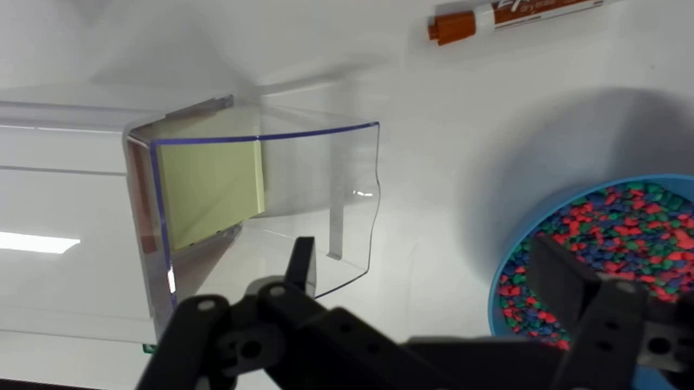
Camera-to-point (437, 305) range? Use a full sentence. Seen from the camera, point (437, 305) lies at a depth of 34.0 centimeters.
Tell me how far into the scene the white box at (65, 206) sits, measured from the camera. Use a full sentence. The white box at (65, 206) is at a depth of 17.5 centimeters.
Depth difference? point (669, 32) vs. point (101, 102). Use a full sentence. The distance from the camera to point (669, 32) exceeds that to point (101, 102) by 4.4 centimeters.
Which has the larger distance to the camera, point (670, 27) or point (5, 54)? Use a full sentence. Depth comparison of point (670, 27) and point (5, 54): the farther is point (5, 54).
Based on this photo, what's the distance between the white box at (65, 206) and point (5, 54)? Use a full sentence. Point (5, 54) lies at a distance from the white box at (65, 206) of about 20.3 centimeters.
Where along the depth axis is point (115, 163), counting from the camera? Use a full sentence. The camera sees point (115, 163) at a depth of 16.7 centimeters.
